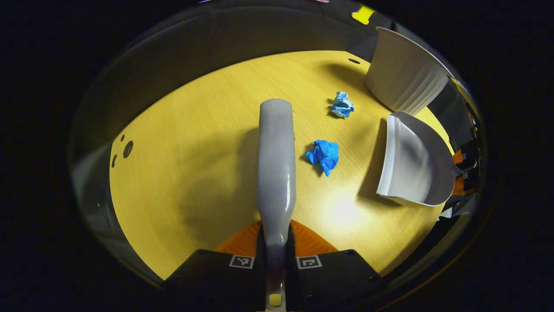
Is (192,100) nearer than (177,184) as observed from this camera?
No

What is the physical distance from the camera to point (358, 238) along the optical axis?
0.143m

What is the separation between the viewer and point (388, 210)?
0.512 ft

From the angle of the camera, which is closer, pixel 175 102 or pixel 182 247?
pixel 182 247

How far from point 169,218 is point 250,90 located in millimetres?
295

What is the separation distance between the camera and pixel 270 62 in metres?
0.294

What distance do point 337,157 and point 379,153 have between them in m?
0.104

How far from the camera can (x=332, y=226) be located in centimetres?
15.4

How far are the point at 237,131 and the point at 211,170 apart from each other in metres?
0.077

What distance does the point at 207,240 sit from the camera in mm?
143

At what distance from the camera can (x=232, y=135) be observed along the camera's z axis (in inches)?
7.88

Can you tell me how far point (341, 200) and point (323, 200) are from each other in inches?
1.07

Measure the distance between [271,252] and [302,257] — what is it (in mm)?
33

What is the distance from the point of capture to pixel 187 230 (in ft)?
0.479

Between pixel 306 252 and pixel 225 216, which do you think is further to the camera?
pixel 225 216

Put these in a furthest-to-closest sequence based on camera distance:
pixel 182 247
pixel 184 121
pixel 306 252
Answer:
pixel 184 121 > pixel 182 247 > pixel 306 252

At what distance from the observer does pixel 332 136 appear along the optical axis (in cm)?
20.4

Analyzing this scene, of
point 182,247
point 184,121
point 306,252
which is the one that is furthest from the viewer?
point 184,121

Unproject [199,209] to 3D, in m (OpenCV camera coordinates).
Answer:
(-0.107, 0.079, 0.160)

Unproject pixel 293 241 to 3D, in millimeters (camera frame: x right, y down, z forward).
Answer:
(14, 74, 91)

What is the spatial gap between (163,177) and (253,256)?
0.205m

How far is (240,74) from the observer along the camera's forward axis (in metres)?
0.266

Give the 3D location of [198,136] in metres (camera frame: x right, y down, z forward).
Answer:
(-0.130, -0.043, 0.202)
